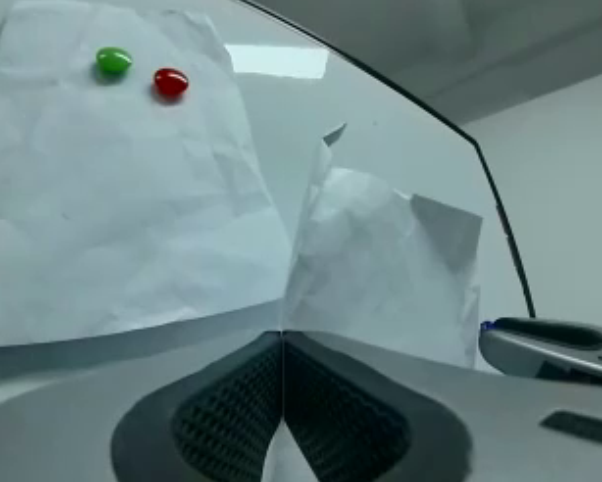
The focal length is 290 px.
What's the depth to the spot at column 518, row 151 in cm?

127.7 cm

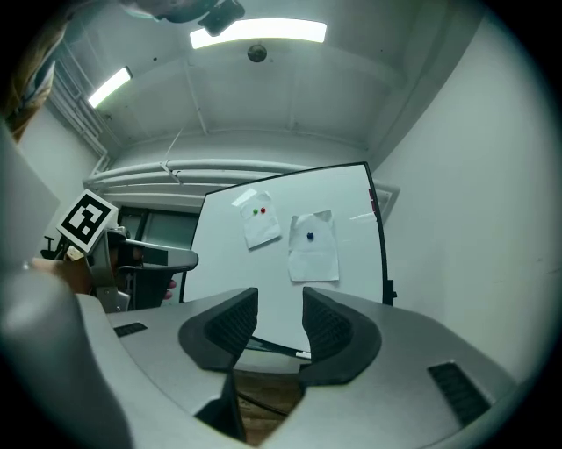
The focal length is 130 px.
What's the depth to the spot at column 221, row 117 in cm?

173.8 cm

